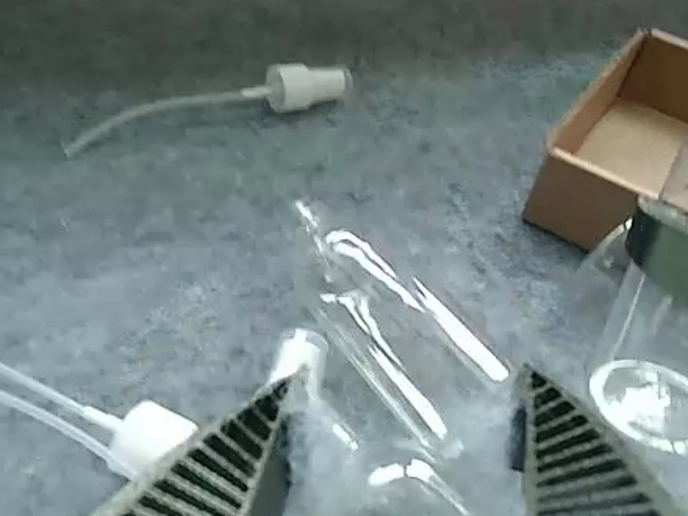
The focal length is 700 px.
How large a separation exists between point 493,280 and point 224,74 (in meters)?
0.19

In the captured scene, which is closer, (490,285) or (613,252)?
(613,252)

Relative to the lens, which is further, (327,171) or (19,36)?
(19,36)

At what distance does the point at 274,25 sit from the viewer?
42.9 centimetres

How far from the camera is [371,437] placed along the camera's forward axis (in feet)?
0.78

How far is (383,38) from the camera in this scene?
437mm

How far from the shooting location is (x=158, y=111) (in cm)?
35.3

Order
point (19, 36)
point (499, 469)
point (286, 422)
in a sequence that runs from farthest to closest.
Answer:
point (19, 36)
point (499, 469)
point (286, 422)

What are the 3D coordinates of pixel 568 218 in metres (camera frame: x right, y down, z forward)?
(0.101, -0.018, 0.317)

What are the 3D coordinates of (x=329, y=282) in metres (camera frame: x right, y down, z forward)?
(-0.006, 0.010, 0.285)

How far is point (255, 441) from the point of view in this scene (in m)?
0.12

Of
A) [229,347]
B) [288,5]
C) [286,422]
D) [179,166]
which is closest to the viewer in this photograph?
[286,422]

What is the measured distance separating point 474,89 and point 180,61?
0.543 ft

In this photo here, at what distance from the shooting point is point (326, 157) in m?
0.35

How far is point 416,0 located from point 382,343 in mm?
296

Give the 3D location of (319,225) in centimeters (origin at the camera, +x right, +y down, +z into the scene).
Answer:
(-1.1, -1.4, 30.9)

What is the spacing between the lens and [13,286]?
0.863 ft

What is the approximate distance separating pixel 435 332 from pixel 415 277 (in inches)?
1.17

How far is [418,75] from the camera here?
41.1cm

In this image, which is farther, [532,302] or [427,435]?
[532,302]

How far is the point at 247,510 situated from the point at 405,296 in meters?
0.19

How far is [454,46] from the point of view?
1.451 feet

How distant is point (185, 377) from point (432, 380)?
8.9 cm
